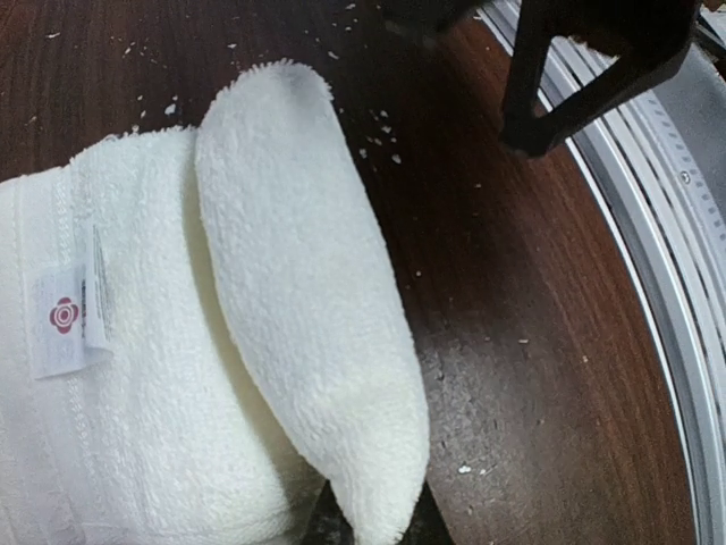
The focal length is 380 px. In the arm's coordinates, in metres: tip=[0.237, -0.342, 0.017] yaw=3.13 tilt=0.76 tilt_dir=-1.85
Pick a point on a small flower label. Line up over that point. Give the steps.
Small flower label: pixel (66, 318)
Spot straight below the gripper: (364, 471)
Error right in the image ≈ -0.084 m
Error up in the image ≈ 0.035 m
Image right, in the arm's axes = (cos(yaw), sin(yaw)) = (cos(3.13), sin(3.13)) = (-1.000, 0.012)
Image up, in the arm's axes = (-sin(yaw), cos(yaw)) = (-0.012, -1.000)
Move = error right × image right + error up × image up = -0.084 × (-1.000, 0.012) + 0.035 × (-0.012, -1.000) = (0.084, -0.036) m
Goal = tip + move = (0.237, -0.342) + (0.084, -0.036) = (0.321, -0.378) m
Distance to move = √(0.084² + (-0.036)²) = 0.091 m
Lined up to begin with (within 0.02 m)? 0.091 ≥ 0.02, so no
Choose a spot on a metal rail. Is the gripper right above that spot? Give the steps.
Metal rail: pixel (681, 284)
Spot straight below the gripper: (364, 471)
Error right in the image ≈ 0.190 m
Error up in the image ≈ 0.076 m
Image right, in the arm's axes = (cos(yaw), sin(yaw)) = (cos(3.13), sin(3.13)) = (-1.000, 0.012)
Image up, in the arm's axes = (-sin(yaw), cos(yaw)) = (-0.012, -1.000)
Move = error right × image right + error up × image up = 0.190 × (-1.000, 0.012) + 0.076 × (-0.012, -1.000) = (-0.191, -0.074) m
Goal = tip + move = (0.237, -0.342) + (-0.191, -0.074) = (0.046, -0.416) m
Distance to move = √((-0.191)² + (-0.074)²) = 0.205 m
Lined up (within 0.02 m)? 0.205 ≥ 0.02, so no
